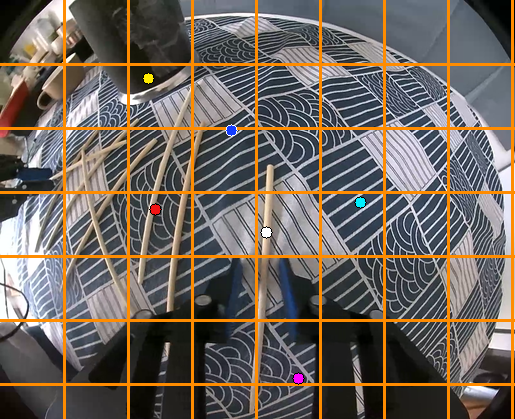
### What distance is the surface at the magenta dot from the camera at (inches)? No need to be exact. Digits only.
4

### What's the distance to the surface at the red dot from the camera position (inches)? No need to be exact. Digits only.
6

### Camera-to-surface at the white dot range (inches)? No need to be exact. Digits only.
5

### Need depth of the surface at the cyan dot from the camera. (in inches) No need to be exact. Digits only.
5

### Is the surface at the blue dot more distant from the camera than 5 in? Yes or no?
Yes

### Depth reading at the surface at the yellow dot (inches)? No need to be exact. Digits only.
6

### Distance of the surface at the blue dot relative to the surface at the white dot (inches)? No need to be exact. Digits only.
4

